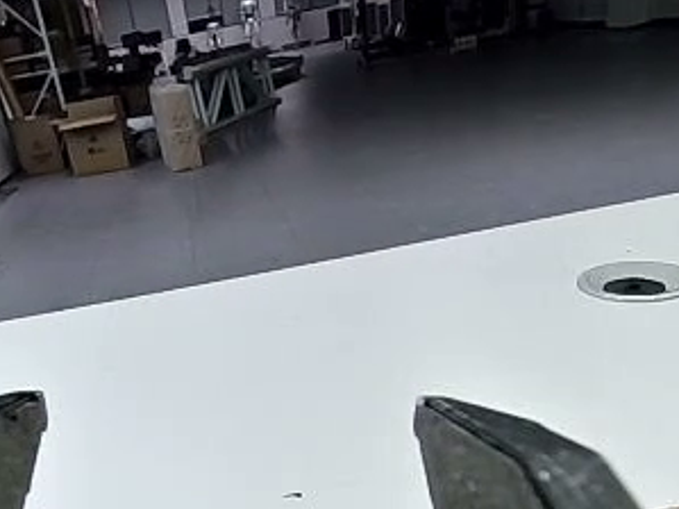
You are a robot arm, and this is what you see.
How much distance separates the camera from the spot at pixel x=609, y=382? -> 31.5 centimetres.
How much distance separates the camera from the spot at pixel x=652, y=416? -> 28.8 centimetres.
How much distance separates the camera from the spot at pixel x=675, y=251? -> 45.3 centimetres.
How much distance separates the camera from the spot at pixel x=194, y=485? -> 27.0 centimetres.
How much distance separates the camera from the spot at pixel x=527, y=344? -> 35.9 centimetres.
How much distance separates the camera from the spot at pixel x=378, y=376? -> 34.3 centimetres.
